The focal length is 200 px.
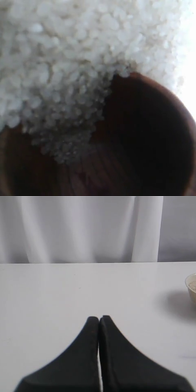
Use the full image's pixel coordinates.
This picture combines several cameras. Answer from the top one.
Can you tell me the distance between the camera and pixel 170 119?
0.08 metres

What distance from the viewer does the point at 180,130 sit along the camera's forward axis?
0.263ft

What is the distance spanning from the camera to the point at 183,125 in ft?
0.26

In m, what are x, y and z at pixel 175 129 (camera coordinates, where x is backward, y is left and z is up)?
(-0.083, -0.031, -0.013)

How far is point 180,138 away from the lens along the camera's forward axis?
0.262 ft

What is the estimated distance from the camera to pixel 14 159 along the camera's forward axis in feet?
0.25

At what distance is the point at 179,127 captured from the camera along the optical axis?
8.0 cm

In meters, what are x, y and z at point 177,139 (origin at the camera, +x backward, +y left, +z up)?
(-0.082, -0.032, -0.016)

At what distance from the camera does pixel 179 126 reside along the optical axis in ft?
0.26

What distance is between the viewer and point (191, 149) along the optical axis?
0.238 ft

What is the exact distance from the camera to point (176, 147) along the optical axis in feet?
0.27

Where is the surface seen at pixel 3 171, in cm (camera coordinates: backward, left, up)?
(-6.7, 3.1, -2.4)
